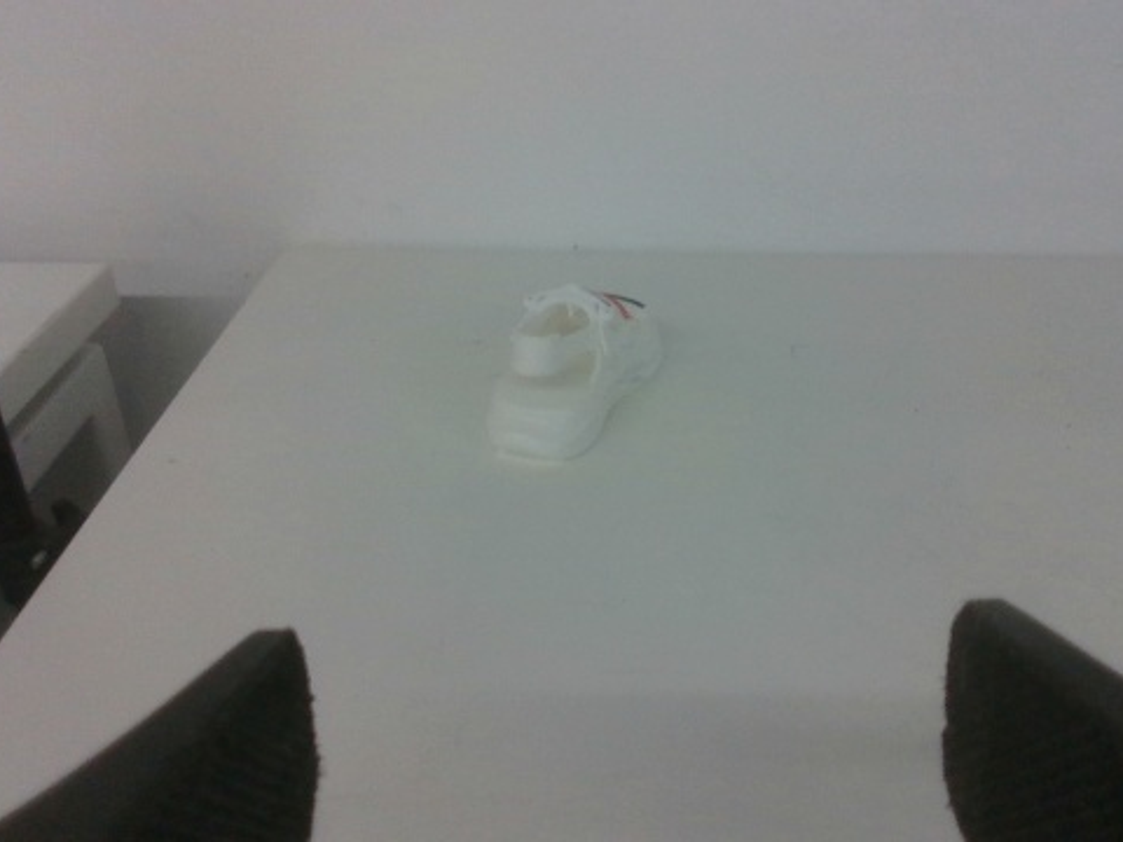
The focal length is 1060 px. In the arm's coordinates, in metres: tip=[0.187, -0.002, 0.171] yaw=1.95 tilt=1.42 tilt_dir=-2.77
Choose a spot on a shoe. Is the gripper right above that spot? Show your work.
Shoe: at (576, 380)
Where the gripper would land: below the image
Gap right in the image: about -0.010 m
Gap up in the image: about 0.332 m
Image right, in the arm's axes = (cos(yaw), sin(yaw)) = (cos(1.95), sin(1.95)) = (-0.370, 0.929)
Image up, in the arm's axes = (-sin(yaw), cos(yaw)) = (-0.929, -0.370)
Move = gap right * image right + gap up * image up = -0.010 * (-0.370, 0.929) + 0.332 * (-0.929, -0.370) = (-0.305, -0.132) m
Goal = tip + move = (0.187, -0.002) + (-0.305, -0.132) = (-0.118, -0.134) m
Distance to move = sqrt((-0.305)^2 + (-0.132)^2) = 0.332 m
Lined up (within 0.02 m)? 0.332 >= 0.02, so no
